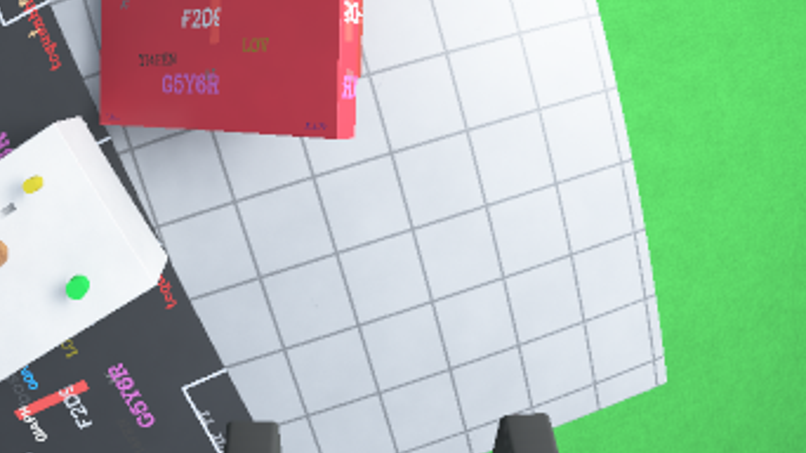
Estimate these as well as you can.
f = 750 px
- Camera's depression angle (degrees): 74 degrees
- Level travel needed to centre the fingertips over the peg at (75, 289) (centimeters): 14cm
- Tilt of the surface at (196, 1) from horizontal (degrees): 40 degrees
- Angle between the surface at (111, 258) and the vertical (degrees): 90 degrees
